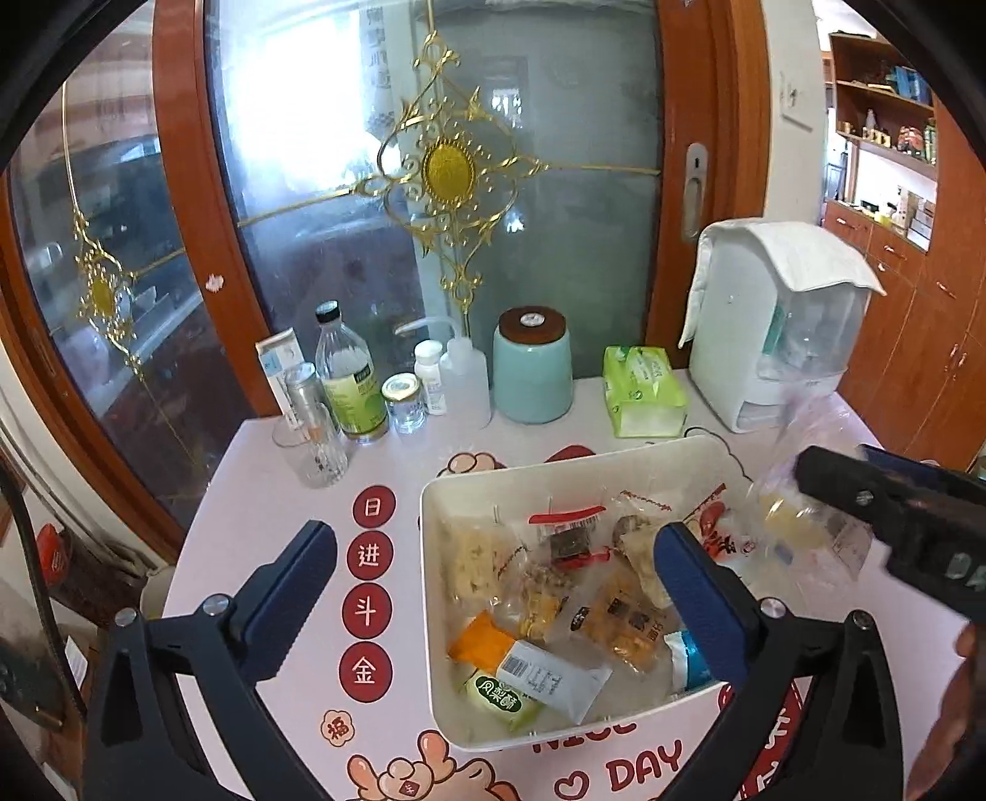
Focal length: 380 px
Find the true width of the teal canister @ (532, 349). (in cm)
10.2 cm
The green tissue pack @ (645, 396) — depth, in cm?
45.7 cm
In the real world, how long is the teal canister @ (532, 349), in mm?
159 mm
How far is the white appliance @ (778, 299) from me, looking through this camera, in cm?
32.5 cm
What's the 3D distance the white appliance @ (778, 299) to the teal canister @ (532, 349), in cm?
31.1 cm
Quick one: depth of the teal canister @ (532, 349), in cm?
45.3 cm
